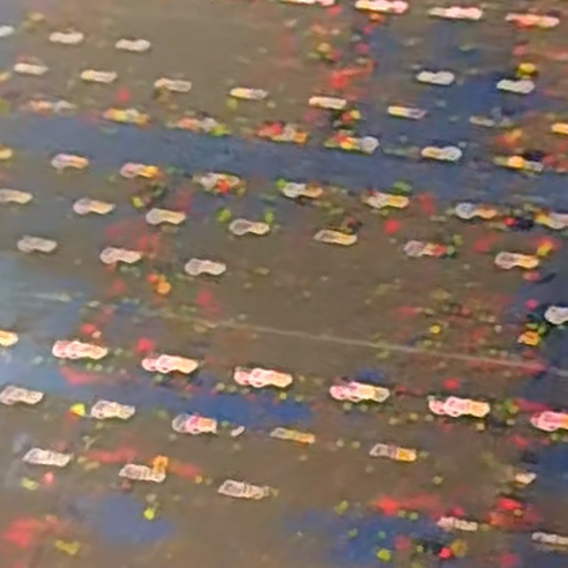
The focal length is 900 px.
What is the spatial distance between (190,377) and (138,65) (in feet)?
1.311

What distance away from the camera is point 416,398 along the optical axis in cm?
69.8

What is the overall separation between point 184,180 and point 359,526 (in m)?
0.387

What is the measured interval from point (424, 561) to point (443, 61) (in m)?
0.536

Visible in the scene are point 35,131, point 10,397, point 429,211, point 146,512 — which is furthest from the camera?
point 35,131

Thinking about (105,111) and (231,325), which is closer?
(231,325)

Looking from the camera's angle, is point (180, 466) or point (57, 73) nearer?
point (180, 466)

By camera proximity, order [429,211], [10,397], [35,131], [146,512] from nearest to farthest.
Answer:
[146,512] < [10,397] < [429,211] < [35,131]

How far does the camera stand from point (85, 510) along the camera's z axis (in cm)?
64.5

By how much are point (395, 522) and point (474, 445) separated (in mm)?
89

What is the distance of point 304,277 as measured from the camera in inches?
30.94

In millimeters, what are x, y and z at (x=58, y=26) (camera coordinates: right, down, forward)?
(-244, -271, 1032)

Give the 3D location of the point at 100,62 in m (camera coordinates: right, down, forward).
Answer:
(-0.191, -0.223, 0.984)

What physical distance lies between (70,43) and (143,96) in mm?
123

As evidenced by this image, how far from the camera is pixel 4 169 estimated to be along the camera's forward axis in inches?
35.09

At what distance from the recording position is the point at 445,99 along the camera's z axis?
92.0 cm

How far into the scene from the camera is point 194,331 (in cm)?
75.0

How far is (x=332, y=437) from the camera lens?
2.230 ft

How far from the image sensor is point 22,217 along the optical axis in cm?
84.1

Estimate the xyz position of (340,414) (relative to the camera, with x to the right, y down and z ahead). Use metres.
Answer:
(0.044, 0.102, 0.694)

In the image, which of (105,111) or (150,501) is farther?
(105,111)

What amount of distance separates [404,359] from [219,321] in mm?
156

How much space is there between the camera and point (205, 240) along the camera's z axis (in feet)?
2.673
